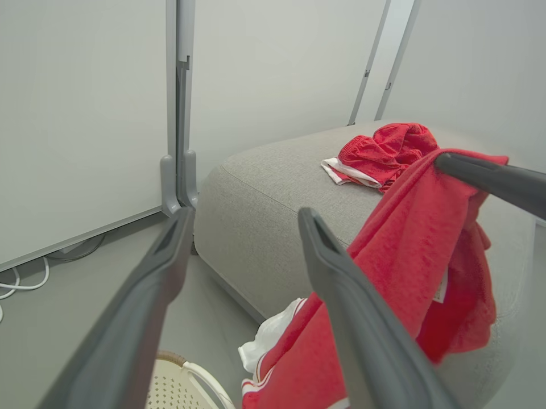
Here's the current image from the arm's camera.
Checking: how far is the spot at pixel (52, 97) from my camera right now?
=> around 49.6 centimetres
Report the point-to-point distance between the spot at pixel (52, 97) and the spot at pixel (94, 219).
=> around 31.0 centimetres
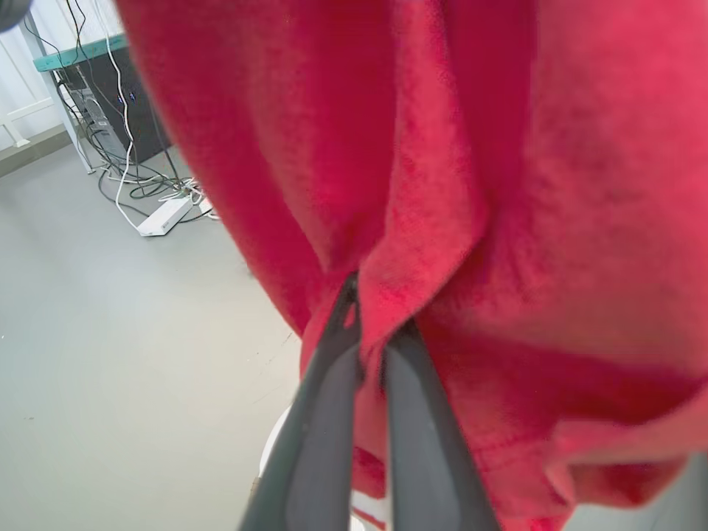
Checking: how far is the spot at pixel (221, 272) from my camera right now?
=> around 96.7 centimetres
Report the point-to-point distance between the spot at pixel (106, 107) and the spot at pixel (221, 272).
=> around 117.1 centimetres
